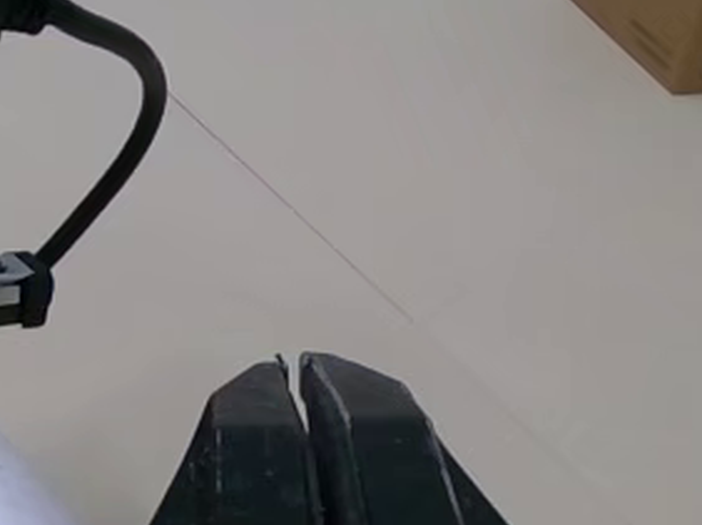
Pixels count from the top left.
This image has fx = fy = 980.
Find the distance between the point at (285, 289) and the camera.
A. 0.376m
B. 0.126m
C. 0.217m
A
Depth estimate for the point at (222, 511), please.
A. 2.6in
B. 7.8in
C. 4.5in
A
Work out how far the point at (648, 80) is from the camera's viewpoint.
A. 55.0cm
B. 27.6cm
A
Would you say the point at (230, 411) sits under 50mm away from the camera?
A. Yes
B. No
B
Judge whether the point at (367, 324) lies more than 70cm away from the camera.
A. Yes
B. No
B
